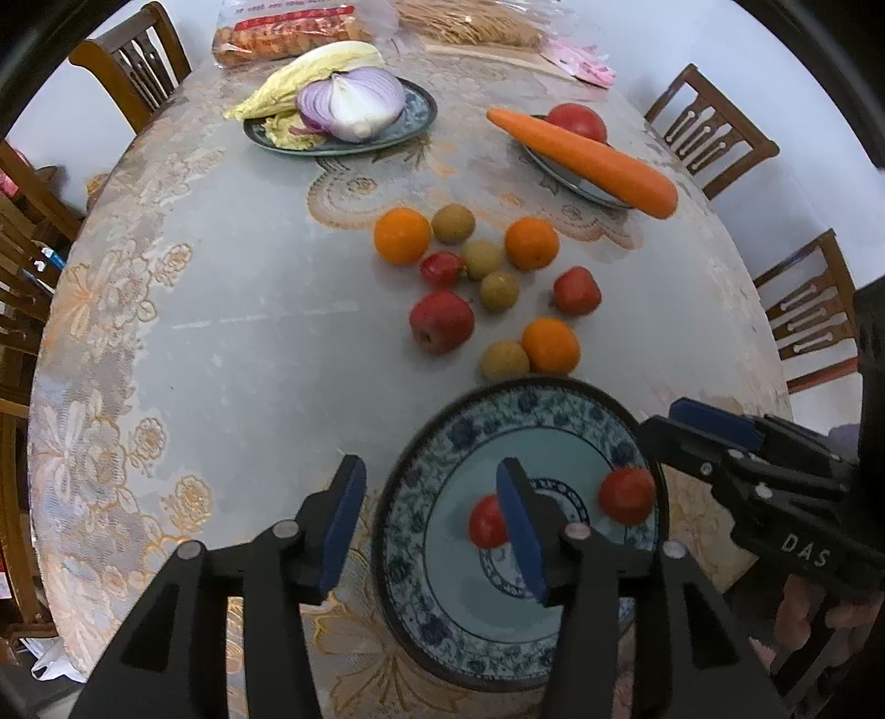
The blue patterned plate at <459, 608> — depth?

14.2cm

The carrot or the small red fruit at <441, 321>, farther from camera?

the carrot

How much is the width of the small red fruit at <441, 321>?

3.2cm

